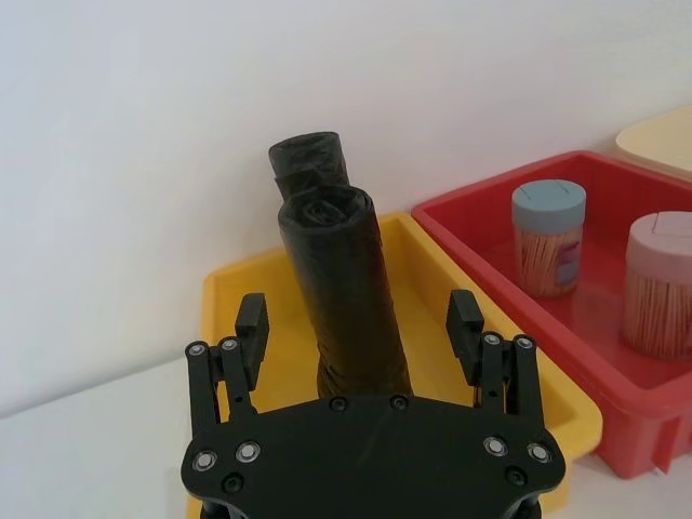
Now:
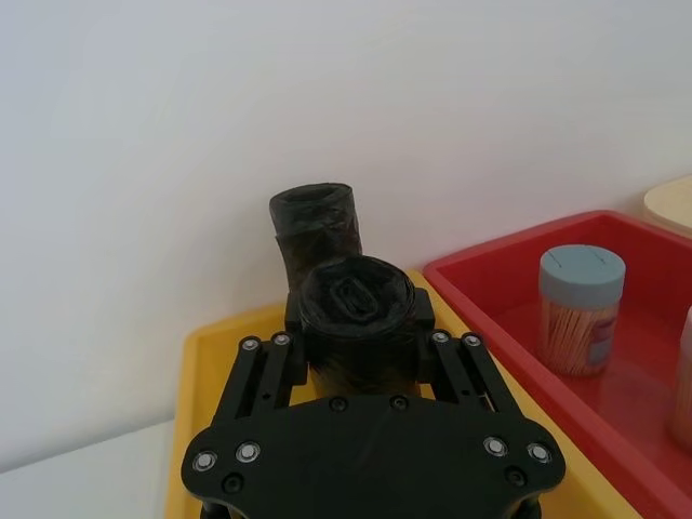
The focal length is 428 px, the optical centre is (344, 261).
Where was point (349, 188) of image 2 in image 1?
[336, 135]
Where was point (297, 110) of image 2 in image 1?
[289, 69]
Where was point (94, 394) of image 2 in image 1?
[130, 329]
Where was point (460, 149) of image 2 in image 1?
[439, 98]
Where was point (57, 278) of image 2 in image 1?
[93, 227]
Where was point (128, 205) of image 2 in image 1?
[148, 161]
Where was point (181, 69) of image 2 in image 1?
[185, 37]
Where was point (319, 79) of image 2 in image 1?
[307, 39]
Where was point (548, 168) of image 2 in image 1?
[524, 112]
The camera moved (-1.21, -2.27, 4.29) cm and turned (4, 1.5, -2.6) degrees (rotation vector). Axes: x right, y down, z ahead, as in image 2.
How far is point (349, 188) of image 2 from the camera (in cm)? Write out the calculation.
Same point in image 1: (336, 135)
Lens distortion: small
Corrected for the turn = (336, 135) rotated by (-4, -1.5, 2.6) degrees = (330, 166)
Shift in y = 166 − 188 = -22 px
Pixels from centre = 166 − 261 = -95 px
Depth = (focal length × move down − pixels from centre × move ahead) ÷ shift = (428 × (-2.27) − (-95) × 4.29) ÷ (-22) = (-971.56 − (-407.55)) ÷ (-22) = -564.01 ÷ (-22) = 25.6 cm
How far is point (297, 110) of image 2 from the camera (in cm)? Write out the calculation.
Same point in image 1: (289, 69)
Lens distortion: small
Corrected for the turn = (289, 69) rotated by (-4, -1.5, 2.6) degrees = (287, 101)
Shift in x = 287 − 297 = -10 px
Pixels from centre = 287 − 344 = -57 px
Depth = (focal length × move right − pixels from centre × move ahead) ÷ shift = (428 × (-1.21) − (-57) × 4.29) ÷ (-10) = (-517.88 − (-244.53)) ÷ (-10) = -273.35 ÷ (-10) = 27.3 cm
